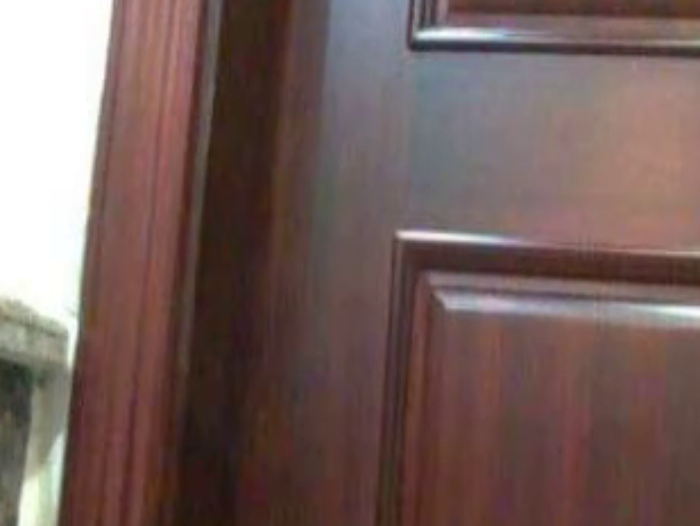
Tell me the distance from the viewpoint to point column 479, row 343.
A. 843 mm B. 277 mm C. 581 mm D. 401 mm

C

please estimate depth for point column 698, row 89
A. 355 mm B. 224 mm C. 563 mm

C

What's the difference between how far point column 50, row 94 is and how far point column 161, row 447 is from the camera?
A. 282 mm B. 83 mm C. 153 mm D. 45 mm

B

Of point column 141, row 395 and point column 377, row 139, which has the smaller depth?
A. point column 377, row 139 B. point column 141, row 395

B

